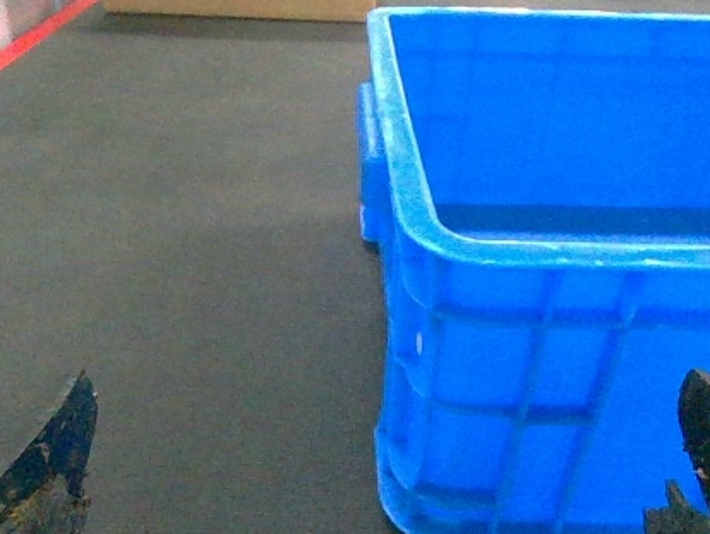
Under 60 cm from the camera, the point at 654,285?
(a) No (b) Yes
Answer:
b
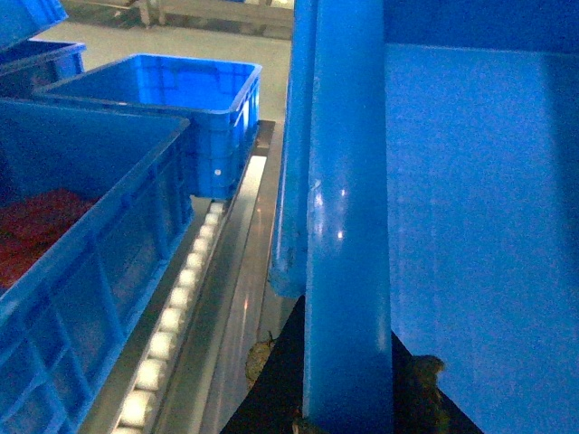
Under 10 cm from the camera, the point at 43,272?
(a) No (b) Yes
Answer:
a
